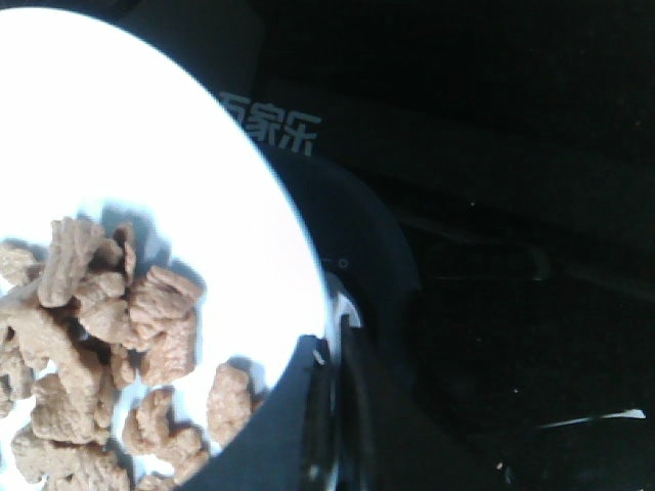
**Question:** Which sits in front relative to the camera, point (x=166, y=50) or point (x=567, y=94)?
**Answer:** point (x=567, y=94)

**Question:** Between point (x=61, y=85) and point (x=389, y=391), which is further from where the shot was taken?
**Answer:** point (x=61, y=85)

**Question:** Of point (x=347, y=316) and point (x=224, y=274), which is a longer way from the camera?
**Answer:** point (x=347, y=316)

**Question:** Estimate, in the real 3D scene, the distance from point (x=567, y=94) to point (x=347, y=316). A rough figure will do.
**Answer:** approx. 10 centimetres

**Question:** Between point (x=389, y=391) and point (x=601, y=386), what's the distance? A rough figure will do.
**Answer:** approx. 10 centimetres

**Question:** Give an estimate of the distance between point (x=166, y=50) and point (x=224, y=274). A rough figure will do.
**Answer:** approx. 12 centimetres

